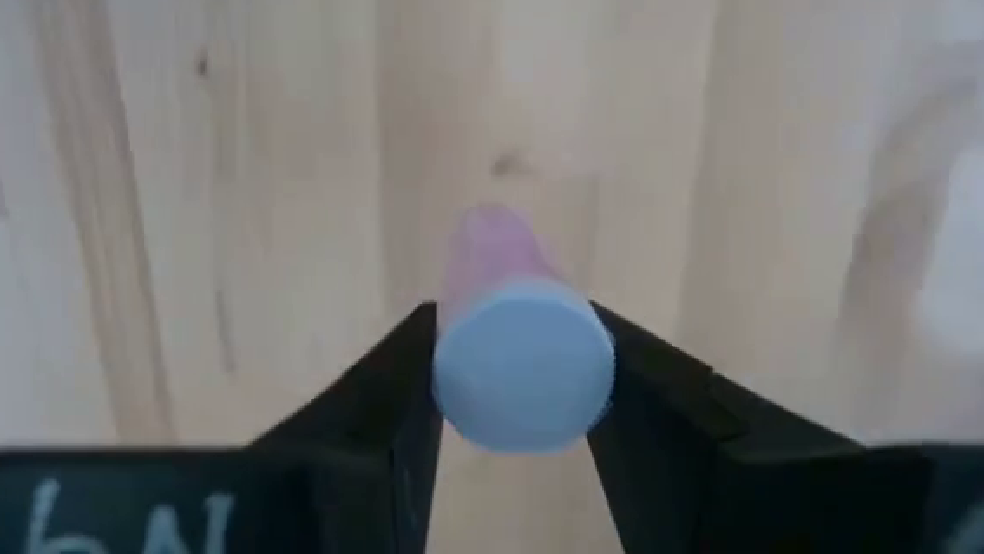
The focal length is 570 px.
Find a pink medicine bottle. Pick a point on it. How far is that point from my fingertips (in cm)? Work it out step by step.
Where the fingertips would meet: pixel (503, 334), depth ≈ 10.9 cm
Pink medicine bottle: pixel (505, 303), depth ≈ 8.0 cm
Ahead = object depth - fingertip depth = 8.0 - 10.9 = -2.9 cm
Right of the fingertips ≈ -0.2 cm
Down from the fingertips ≈ -0.9 cm
Total distance = √(ahead² + right² + down²) = √((-2.9)² + (-0.2)² + (-0.9)²) = 3.0 cm
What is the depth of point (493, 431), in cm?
8.4
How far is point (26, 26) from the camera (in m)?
0.195
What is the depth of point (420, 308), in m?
0.106
